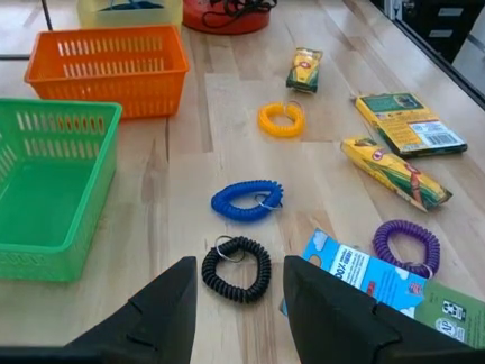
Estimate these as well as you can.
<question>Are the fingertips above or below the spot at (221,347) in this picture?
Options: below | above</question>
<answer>above</answer>
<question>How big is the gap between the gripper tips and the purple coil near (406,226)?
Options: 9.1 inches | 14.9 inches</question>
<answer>9.1 inches</answer>
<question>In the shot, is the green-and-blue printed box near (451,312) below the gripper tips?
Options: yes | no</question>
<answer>yes</answer>
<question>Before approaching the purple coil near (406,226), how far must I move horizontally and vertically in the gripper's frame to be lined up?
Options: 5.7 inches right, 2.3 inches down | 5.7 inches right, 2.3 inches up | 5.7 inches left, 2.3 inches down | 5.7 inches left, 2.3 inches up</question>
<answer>5.7 inches right, 2.3 inches down</answer>
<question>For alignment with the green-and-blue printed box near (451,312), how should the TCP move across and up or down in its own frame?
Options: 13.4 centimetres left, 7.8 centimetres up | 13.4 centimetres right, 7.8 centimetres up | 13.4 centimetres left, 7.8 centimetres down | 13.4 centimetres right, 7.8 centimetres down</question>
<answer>13.4 centimetres right, 7.8 centimetres down</answer>
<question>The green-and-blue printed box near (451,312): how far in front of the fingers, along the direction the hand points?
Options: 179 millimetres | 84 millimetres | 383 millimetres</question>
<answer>84 millimetres</answer>
